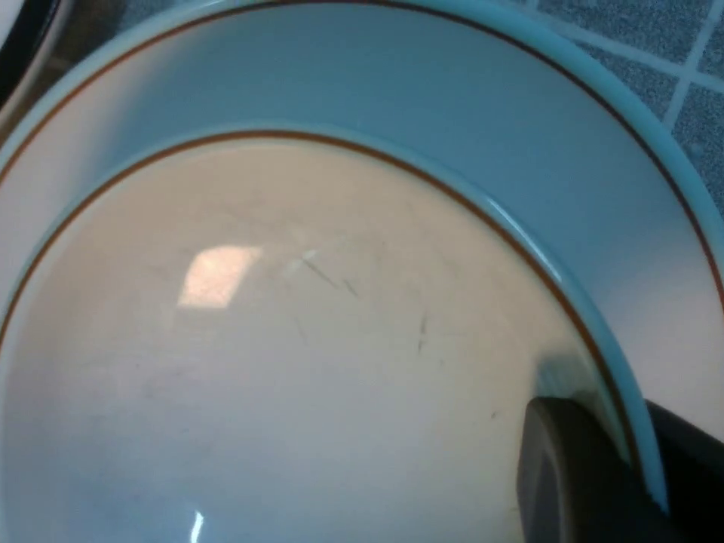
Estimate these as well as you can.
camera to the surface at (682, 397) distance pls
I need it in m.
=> 0.148 m, roughly.
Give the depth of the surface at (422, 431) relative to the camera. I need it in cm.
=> That's 12.9 cm.
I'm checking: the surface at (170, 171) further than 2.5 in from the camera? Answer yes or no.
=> yes
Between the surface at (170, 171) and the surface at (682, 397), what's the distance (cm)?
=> Close to 11.5 cm.
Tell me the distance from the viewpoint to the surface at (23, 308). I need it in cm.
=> 13.1 cm from the camera.
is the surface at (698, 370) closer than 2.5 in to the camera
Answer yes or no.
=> no
